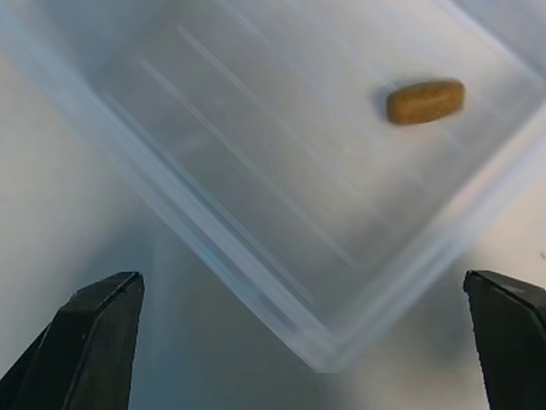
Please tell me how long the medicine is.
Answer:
2.2 centimeters
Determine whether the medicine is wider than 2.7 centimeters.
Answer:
nope
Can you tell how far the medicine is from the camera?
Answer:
14.2 centimeters
